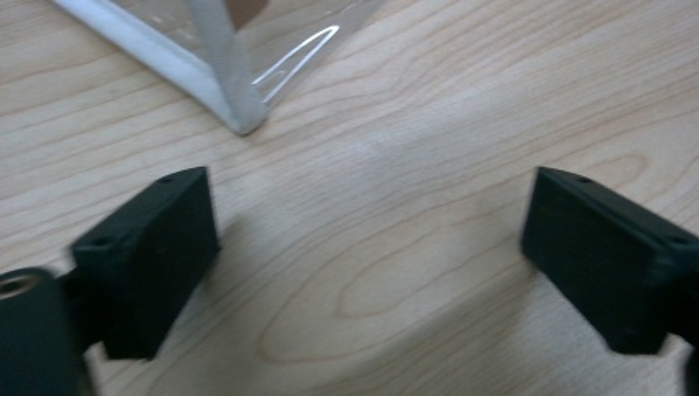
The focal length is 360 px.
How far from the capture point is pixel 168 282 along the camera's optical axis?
2.72 inches

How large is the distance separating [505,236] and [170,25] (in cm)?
13.3

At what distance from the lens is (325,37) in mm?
126

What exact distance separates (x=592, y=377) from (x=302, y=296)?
0.075 metres

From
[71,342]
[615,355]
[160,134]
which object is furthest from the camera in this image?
[160,134]

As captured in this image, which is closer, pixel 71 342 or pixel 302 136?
pixel 71 342

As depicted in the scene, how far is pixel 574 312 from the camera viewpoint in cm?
9.4

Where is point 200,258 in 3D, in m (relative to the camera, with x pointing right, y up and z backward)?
(-0.034, -0.014, -0.081)

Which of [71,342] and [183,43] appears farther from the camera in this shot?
[183,43]

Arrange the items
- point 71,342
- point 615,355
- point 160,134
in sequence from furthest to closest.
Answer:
1. point 160,134
2. point 615,355
3. point 71,342

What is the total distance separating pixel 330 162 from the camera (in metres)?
0.109

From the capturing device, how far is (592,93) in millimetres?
120

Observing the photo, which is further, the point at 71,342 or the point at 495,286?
the point at 495,286

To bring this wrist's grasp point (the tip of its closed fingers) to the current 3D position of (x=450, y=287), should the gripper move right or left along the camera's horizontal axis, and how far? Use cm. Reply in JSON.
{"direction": "right", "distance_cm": 2.3}

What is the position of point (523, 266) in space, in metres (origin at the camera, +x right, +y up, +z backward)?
(0.048, -0.019, -0.099)

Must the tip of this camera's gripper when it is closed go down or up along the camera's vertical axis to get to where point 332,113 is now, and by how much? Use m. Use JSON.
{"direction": "up", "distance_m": 0.023}

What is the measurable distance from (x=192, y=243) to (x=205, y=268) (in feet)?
0.033

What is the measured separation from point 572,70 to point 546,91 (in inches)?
0.56

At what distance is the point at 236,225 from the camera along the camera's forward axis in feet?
0.332

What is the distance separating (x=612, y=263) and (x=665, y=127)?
8.3 cm

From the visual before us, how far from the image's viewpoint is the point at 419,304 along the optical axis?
3.72 inches

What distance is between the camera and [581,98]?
0.392 feet

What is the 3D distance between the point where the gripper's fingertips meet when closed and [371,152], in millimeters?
10

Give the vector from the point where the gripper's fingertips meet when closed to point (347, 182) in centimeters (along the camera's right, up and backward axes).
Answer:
(-0.6, 0.0, 0.1)

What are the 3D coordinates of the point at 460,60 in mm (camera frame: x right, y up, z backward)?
(39, 48, -124)

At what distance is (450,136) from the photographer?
4.46 inches

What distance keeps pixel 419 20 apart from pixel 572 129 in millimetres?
65
